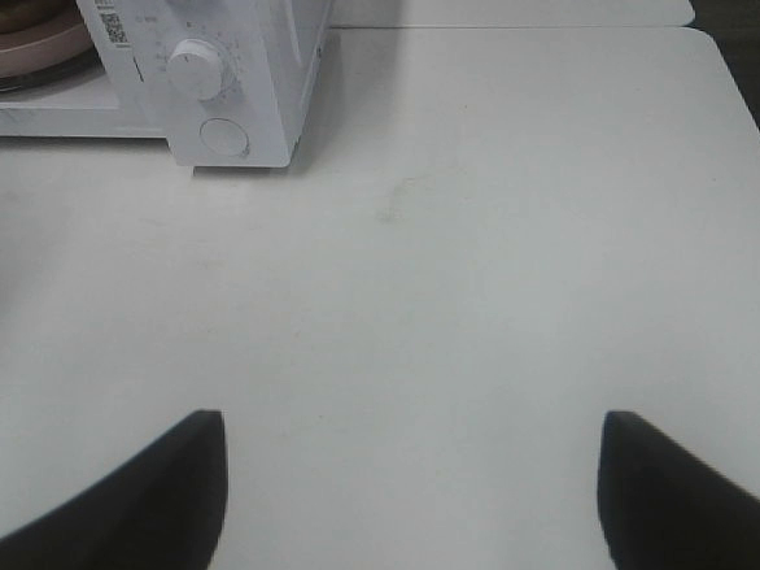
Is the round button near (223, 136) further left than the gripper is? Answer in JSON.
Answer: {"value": true}
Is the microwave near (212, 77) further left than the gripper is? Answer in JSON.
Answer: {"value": true}
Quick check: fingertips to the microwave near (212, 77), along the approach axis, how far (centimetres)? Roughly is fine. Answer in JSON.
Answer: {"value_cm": 37}
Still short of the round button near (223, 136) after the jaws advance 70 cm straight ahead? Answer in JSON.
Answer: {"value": false}
